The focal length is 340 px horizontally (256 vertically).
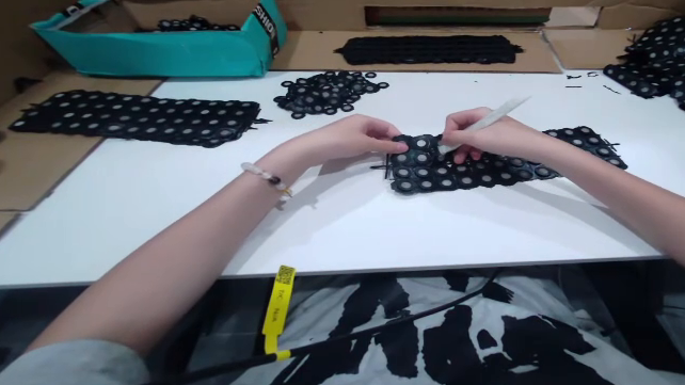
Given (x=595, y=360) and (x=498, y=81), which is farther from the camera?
(x=498, y=81)

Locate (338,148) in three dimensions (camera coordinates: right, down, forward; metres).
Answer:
(-0.003, -0.061, 0.359)

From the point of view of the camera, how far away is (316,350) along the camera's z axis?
35.1cm

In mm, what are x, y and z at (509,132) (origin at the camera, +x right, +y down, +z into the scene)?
(158, -74, 297)

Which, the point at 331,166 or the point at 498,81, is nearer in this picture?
the point at 331,166

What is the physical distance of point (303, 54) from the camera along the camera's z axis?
0.595 metres

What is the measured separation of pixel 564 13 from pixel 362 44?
0.483 m

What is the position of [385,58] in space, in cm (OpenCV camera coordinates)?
(6.8, -30.0, 54.1)

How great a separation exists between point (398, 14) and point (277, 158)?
513mm

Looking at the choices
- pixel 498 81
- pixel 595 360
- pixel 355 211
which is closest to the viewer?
pixel 595 360

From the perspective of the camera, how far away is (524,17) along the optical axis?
1.869 ft

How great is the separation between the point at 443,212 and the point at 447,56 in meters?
0.378

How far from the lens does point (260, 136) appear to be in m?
0.482

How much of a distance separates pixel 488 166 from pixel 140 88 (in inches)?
21.10

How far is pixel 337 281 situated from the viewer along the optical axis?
47.5 centimetres

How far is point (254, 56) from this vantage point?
0.515 meters

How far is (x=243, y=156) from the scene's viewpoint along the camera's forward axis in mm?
470

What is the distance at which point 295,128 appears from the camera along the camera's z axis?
0.484m

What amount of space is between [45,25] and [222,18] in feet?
0.760

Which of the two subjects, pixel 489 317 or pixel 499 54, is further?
pixel 499 54

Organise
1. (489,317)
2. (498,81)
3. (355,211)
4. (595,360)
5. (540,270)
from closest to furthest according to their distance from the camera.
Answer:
(595,360) < (489,317) < (355,211) < (540,270) < (498,81)

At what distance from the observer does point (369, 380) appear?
27.7 centimetres

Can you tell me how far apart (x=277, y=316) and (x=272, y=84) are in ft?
1.567
